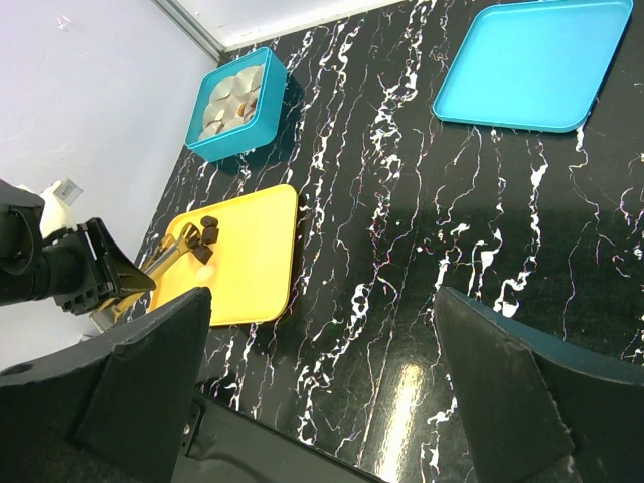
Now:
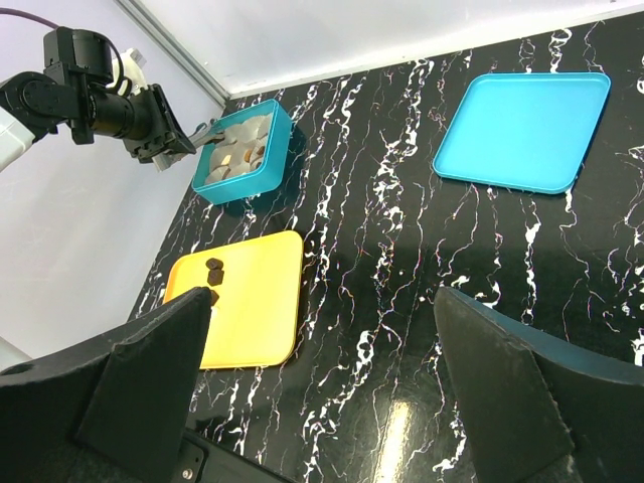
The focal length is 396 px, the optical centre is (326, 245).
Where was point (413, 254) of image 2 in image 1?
[410, 203]
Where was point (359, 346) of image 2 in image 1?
[354, 300]
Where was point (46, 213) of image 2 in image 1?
[37, 173]
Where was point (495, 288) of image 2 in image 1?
[497, 235]
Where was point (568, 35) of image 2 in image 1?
out of view
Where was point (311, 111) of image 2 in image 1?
[307, 59]
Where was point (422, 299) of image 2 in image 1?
[419, 249]
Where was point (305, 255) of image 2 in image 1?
[300, 209]
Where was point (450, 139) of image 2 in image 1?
[452, 79]
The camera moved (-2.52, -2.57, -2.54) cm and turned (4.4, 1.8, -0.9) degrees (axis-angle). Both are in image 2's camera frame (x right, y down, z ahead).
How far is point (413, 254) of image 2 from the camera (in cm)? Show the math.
In image 1: (410, 203)
Lens distortion: small
Without the rotation = (410, 203) rotated by (-4.4, -1.8, 0.9) degrees = (397, 235)
Shift in y = 235 - 254 = -19 px
Pixels from centre = 235 - 245 = -10 px
Depth = (focal length · move down - pixels from centre · move ahead) / shift = (396 · (-2.57) - (-10) · (-2.54)) / (-19) = (-1017.72 - 25.4) / (-19) = -1043.12 / (-19) = 54.9 cm
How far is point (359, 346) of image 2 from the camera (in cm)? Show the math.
In image 1: (354, 300)
Lens distortion: small
Without the rotation = (354, 300) rotated by (-4.4, -1.8, 0.9) degrees = (341, 332)
Shift in x = 341 - 359 = -18 px
Pixels from centre = 341 - 326 = 15 px
Depth = (focal length · move right - pixels from centre · move ahead) / shift = (396 · (-2.52) - 15 · (-2.54)) / (-18) = (-997.92 - (-38.1)) / (-18) = -959.82 / (-18) = 53.3 cm
